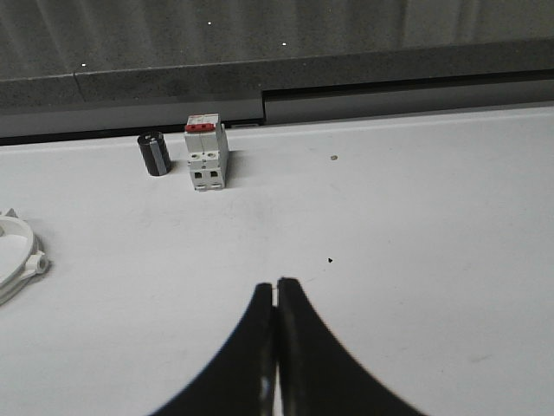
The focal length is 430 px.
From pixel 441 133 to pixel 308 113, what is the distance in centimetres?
17.1

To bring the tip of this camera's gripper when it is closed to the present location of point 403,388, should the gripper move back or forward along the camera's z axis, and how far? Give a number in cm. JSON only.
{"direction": "forward", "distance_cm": 17.7}

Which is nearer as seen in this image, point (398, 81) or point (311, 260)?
point (311, 260)

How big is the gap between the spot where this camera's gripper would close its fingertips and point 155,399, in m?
0.233

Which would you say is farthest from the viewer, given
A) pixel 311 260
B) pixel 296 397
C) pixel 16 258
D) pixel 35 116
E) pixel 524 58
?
pixel 35 116

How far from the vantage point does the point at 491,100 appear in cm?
56.9

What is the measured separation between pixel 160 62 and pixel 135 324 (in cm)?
32.7

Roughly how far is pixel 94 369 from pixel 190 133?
0.243 metres

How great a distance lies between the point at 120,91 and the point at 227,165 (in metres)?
0.167

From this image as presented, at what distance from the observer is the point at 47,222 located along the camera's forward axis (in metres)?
0.467

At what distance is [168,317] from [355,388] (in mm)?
314

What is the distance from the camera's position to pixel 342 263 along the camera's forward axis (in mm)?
384

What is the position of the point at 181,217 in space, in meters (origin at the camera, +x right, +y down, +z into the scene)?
(-0.099, 0.020, 0.454)

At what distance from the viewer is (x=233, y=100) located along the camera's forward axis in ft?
1.881

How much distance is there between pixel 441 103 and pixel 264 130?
238mm

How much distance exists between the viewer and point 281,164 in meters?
0.514

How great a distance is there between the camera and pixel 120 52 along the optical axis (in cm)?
56.9

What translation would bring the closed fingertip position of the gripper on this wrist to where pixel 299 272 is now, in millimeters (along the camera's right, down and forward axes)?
(19, 35, 264)

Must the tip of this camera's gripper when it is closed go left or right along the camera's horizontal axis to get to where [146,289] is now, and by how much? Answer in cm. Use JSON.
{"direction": "left", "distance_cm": 11.7}

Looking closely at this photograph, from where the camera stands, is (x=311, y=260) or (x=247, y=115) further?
(x=247, y=115)

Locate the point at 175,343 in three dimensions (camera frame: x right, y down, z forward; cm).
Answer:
(-7.8, 11.4, 33.6)

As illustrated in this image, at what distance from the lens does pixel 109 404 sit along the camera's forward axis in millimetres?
303

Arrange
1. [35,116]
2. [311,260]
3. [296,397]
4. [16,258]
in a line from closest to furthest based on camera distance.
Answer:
[296,397] → [311,260] → [16,258] → [35,116]

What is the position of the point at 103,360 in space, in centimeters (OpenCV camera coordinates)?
(-13.1, 12.5, 33.0)

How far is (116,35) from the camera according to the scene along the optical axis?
62.3 centimetres

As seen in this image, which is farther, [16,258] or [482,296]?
[16,258]

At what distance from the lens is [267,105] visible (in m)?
0.573
